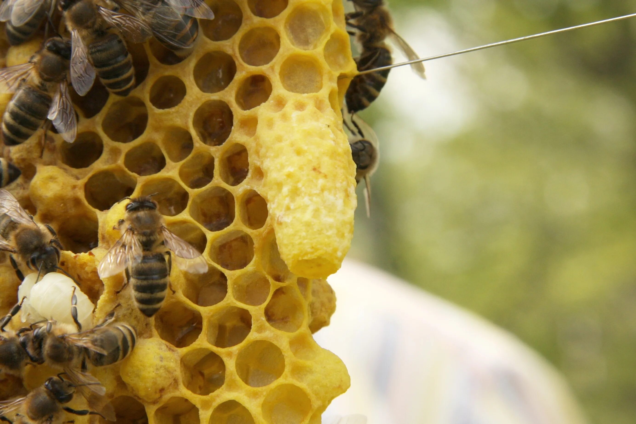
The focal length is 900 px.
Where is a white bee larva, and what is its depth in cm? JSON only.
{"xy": [53, 300], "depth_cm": 9.3}
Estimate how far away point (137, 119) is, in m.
0.11
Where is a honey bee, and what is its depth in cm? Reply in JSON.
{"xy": [148, 254], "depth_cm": 9.3}
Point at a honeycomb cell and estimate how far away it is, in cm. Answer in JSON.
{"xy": [108, 188], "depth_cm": 10.7}
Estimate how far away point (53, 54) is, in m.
0.10
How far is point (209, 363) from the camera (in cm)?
10.1
